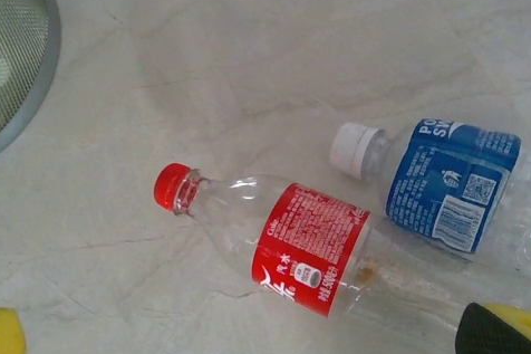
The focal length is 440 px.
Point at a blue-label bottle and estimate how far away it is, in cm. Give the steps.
Position in the image: (451, 187)
Opposite edges: (454, 252), (488, 131)
Size in the image = √((488 - 454)² + (252 - 131)²) = 126 px
Physical size ≈ 6.2 cm
Depth = focal length · physical size / size in the image = 440 · 6.2 / 126 = 21.7 cm
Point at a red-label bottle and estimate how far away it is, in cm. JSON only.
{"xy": [311, 249], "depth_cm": 21.9}
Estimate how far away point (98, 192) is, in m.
0.339
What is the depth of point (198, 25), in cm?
34.6
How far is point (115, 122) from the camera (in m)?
0.349
